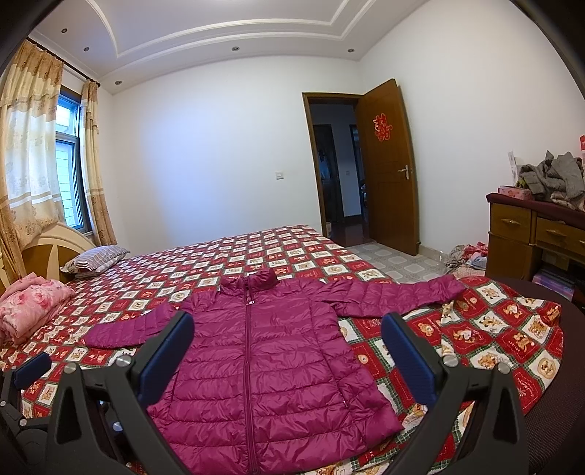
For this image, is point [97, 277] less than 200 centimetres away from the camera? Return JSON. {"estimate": true}
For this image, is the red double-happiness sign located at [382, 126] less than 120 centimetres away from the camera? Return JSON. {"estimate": false}
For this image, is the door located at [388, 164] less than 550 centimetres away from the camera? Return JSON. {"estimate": true}
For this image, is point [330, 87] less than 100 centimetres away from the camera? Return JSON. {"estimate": false}
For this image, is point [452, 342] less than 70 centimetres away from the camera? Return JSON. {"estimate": true}
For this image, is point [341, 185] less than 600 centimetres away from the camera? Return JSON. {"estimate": true}
